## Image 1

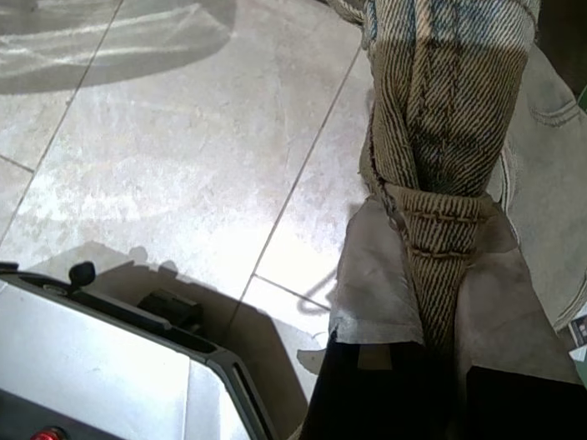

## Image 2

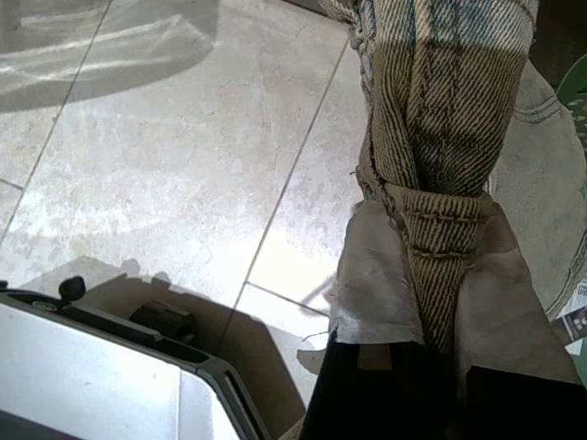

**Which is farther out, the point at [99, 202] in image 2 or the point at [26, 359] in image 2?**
the point at [99, 202] in image 2

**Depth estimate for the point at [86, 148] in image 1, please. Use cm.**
79.1 cm

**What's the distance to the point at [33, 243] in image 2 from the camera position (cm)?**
79.8 cm

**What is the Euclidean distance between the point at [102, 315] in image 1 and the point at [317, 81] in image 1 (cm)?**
41.6 cm

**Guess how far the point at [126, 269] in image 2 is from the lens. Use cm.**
77.4 cm

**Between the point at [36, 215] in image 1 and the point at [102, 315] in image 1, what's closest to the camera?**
the point at [102, 315] in image 1

